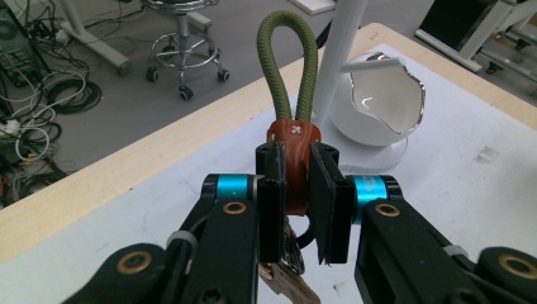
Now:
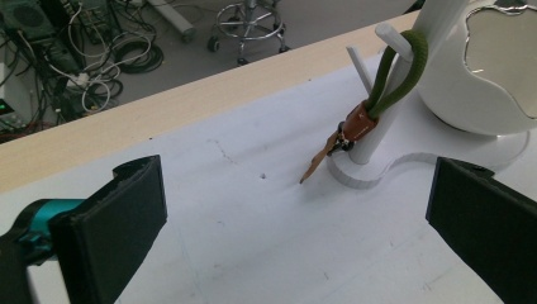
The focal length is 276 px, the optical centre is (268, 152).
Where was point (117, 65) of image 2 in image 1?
[50, 107]
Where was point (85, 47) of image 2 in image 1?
[8, 91]
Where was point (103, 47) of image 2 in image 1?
[31, 89]
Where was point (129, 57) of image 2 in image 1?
[63, 97]
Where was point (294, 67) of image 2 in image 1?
[237, 108]
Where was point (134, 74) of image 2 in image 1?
[72, 114]
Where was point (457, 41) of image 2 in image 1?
[347, 85]
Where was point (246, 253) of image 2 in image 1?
hidden
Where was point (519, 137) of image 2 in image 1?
[403, 142]
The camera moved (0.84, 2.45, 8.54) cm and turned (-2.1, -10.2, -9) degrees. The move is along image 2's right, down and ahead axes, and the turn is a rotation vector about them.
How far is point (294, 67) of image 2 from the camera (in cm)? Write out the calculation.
Same point in image 1: (237, 108)
Lens distortion: small
With the camera's turn undone = (237, 108) rotated by (2.1, 10.2, 9) degrees = (294, 97)
Shift in y = 97 - 67 = 30 px
Pixels from centre = 97 - 152 = -55 px
Depth = (focal length * move down - pixels from centre * move ahead) / shift = (276 * 2.45 - (-55) * 8.54) / 30 = (676.2 - (-469.7)) / 30 = 1145.9 / 30 = 38.2 cm
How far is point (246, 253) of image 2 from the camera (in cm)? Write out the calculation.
Same point in image 1: hidden, so can't triangulate
Depth by eye: about 22.5 cm
